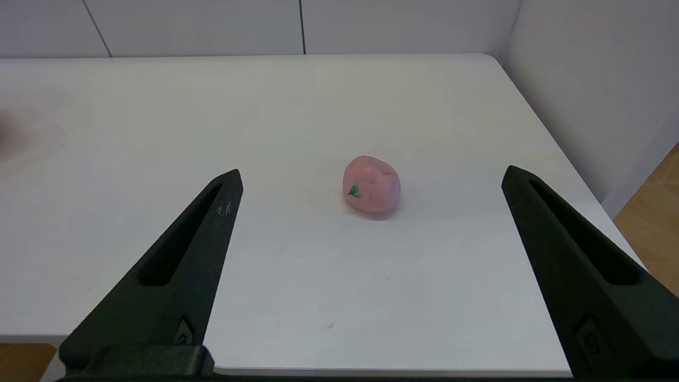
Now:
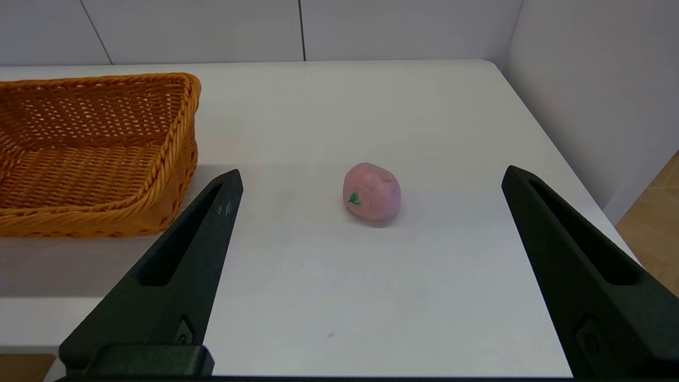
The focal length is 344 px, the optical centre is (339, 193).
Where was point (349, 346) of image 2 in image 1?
[348, 338]
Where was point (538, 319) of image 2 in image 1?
[535, 311]
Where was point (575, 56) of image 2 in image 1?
[576, 50]
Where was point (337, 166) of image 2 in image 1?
[337, 160]
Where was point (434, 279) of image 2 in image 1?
[433, 272]
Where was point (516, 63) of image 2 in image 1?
[517, 58]
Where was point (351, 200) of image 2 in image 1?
[351, 193]
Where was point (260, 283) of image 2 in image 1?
[260, 276]
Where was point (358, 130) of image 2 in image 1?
[358, 124]
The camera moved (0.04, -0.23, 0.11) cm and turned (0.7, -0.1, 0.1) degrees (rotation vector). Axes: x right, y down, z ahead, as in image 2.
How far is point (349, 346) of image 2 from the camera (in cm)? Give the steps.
Same point in image 1: (348, 338)
Lens distortion: small
Corrected for the turn = (348, 338) rotated by (-0.7, 0.1, -0.1) degrees = (349, 343)
Disparity in y = 343 − 346 = -3 px, too small to triangulate
Estimated depth ≈ 24.6 cm
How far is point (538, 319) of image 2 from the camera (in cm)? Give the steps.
Same point in image 1: (535, 311)
Lens distortion: small
Corrected for the turn = (535, 311) rotated by (-0.7, 0.1, -0.1) degrees = (537, 315)
Disparity in y = 315 − 319 = -4 px, too small to triangulate
Estimated depth ≈ 25.8 cm
